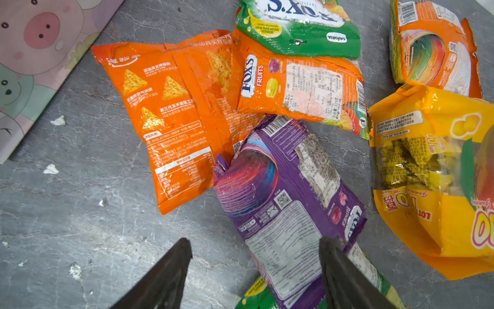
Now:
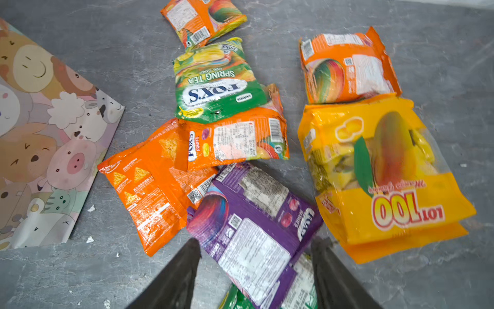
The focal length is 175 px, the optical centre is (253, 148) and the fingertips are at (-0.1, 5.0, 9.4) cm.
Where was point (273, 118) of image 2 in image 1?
[359, 81]
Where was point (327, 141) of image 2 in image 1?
[440, 131]
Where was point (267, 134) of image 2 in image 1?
[355, 98]
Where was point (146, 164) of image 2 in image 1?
[184, 78]
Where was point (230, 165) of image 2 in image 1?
[286, 119]
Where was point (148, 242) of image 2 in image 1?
[167, 195]
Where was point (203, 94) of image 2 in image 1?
[289, 7]
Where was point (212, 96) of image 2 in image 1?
[301, 15]
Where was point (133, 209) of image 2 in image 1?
[155, 139]
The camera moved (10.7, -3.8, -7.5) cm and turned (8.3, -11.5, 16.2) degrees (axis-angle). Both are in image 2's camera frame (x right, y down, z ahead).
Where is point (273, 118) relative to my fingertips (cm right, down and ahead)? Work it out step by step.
Match in image 1: (359, 81)
Lens distortion: small
Without the rotation = (359, 81) rotated by (-8.3, 11.5, -16.2) degrees = (382, 68)
Shift in x = 382 − 273 = 109 px
Pixels from centre = 382 − 253 = 129 px
Depth = (focal length × move right − pixels from centre × move ahead) ÷ shift = (175 × 10.7 − 129 × (-7.5)) ÷ 109 = (1872.5 − (-967.5)) ÷ 109 = 2840 ÷ 109 = 26.1 cm
Right of the camera ≈ 2.9 cm
Down from the camera ≈ -4.2 cm
Offset = (right, down, depth) − fingertips = (2.9, -4.2, 26.1) − (-0.1, 5.0, 9.4) = (3.0, -9.2, 16.7) cm
Would the fingertips close on that exact spot? no
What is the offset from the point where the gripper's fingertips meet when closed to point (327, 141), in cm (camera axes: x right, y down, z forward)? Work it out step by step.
Match in image 1: (440, 131)
Lens distortion: small
Without the rotation = (440, 131) rotated by (-8.3, 11.5, -16.2) degrees = (515, 85)
Shift in x = 515 − 327 = 188 px
Pixels from centre = 515 − 253 = 262 px
Depth = (focal length × move right − pixels from centre × move ahead) ÷ shift = (175 × 10.7 − 262 × (-7.5)) ÷ 188 = (1872.5 − (-1965)) ÷ 188 = 3837.5 ÷ 188 = 20.4 cm
Right of the camera = (x − centre x) × depth ÷ focal length = (327 − 253) × 20.4 ÷ 175 = 8.6 cm
Down from the camera = (y − centre y) × depth ÷ focal length = (141 − 148) × 20.4 ÷ 175 = -0.8 cm
Offset = (right, down, depth) − fingertips = (8.6, -0.8, 20.4) − (-0.1, 5.0, 9.4) = (8.7, -5.8, 11.0) cm
Would the fingertips close on that exact spot? no
